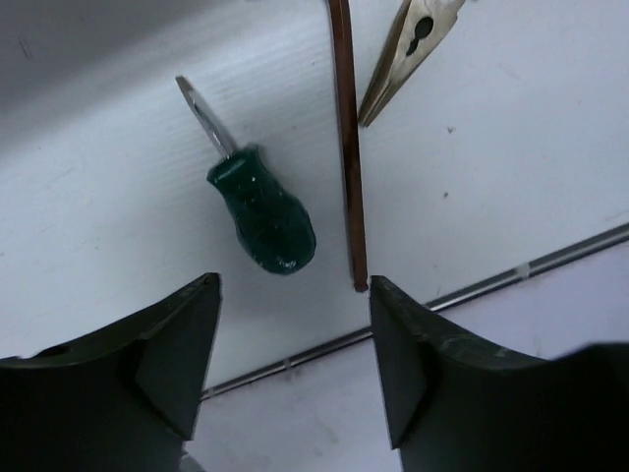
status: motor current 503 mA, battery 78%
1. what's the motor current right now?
the motor current is 503 mA.
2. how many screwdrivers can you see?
just one
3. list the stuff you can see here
screwdriver, thin brown stick, plier jaws, metal strip, gripper fingers
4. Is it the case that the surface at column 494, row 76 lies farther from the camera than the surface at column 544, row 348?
no
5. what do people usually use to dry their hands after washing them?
a towel
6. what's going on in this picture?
a gripper is held above a pale surface with a screwdriver, a thin brown stick and the tip of some pliers on it.
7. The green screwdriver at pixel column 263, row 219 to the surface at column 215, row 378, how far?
130 millimeters
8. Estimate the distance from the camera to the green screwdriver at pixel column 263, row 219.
170 millimeters
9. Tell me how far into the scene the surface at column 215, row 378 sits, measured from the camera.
246 millimeters
